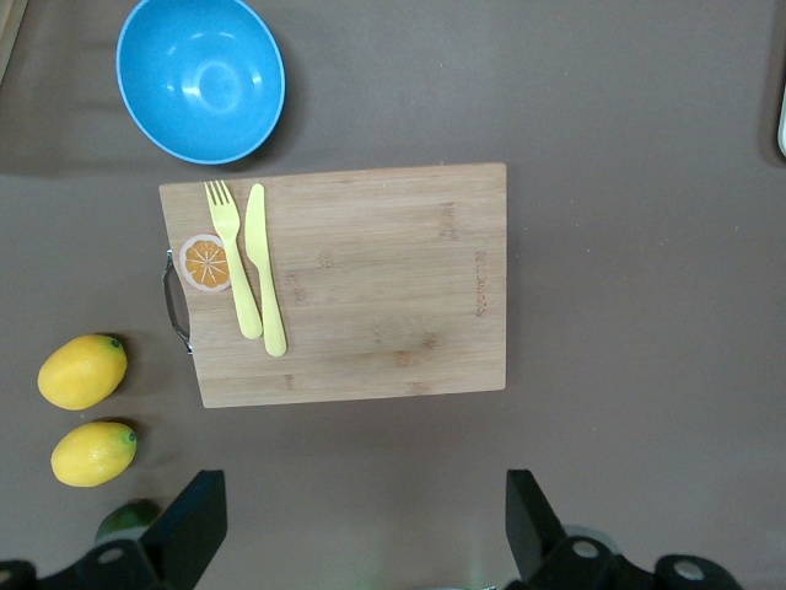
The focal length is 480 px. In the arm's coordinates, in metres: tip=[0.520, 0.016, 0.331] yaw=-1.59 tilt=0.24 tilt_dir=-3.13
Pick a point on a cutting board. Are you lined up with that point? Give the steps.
Cutting board: at (388, 255)
Spot straight below the gripper: (382, 258)
Gap right in the image ≈ 0.006 m
Gap up in the image ≈ 0.003 m
Image right, in the arm's axes = (cos(yaw), sin(yaw)) = (cos(-1.59), sin(-1.59)) = (-0.019, -1.000)
Image up, in the arm's axes = (-sin(yaw), cos(yaw)) = (1.000, -0.019)
Move = gap right × image right + gap up × image up = 0.006 × (-0.019, -1.000) + 0.003 × (1.000, -0.019) = (0.003, -0.006) m
Target = tip + move = (0.520, 0.016) + (0.003, -0.006) = (0.523, 0.010) m
Length of the move = √(0.003² + (-0.006)²) = 0.007 m
Lined up (within 0.02 m)? 0.007 < 0.02, so yes
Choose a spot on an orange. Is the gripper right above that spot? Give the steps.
Orange: at (203, 257)
Spot straight below the gripper: (382, 258)
Gap right in the image ≈ -0.174 m
Gap up in the image ≈ 0.007 m
Image right, in the arm's axes = (cos(yaw), sin(yaw)) = (cos(-1.59), sin(-1.59)) = (-0.019, -1.000)
Image up, in the arm's axes = (-sin(yaw), cos(yaw)) = (1.000, -0.019)
Move = gap right × image right + gap up × image up = -0.174 × (-0.019, -1.000) + 0.007 × (1.000, -0.019) = (0.010, 0.174) m
Target = tip + move = (0.520, 0.016) + (0.010, 0.174) = (0.530, 0.190) m
Length of the move = √(0.010² + 0.174²) = 0.174 m
Lined up (within 0.02 m)? 0.174 ≥ 0.02, so no
